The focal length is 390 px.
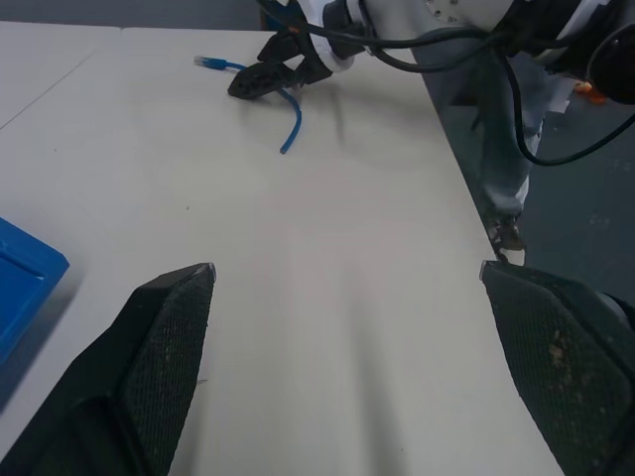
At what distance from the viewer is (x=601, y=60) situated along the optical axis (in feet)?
0.817

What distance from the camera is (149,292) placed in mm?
78

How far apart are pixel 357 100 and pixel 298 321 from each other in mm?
256

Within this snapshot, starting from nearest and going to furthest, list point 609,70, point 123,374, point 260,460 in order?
point 123,374 < point 260,460 < point 609,70

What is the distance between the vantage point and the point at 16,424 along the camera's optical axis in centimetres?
16.7

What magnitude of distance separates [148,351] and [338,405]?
0.133 metres

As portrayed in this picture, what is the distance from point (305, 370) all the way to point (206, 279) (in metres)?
0.109

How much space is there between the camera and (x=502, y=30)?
10.58 inches

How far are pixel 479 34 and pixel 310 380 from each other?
10.22 inches

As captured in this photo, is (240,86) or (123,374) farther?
(240,86)

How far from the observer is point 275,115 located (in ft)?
1.197

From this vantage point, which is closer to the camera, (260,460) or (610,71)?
(260,460)

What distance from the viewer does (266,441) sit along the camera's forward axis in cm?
16.5

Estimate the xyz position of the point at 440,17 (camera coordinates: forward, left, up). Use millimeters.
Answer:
(278, -87, 158)

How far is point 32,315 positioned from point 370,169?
236 mm

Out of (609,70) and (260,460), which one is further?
(609,70)

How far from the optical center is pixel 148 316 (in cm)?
7.0

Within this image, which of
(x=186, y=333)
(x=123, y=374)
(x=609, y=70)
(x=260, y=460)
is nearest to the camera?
(x=123, y=374)

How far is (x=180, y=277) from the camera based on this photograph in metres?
0.087

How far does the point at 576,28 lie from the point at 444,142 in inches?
4.59

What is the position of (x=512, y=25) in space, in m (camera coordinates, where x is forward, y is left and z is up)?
(0.263, -0.132, 0.144)

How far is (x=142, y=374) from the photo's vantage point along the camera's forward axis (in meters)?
0.062

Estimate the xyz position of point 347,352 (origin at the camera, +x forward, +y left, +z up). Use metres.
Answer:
(0.196, -0.015, -0.058)
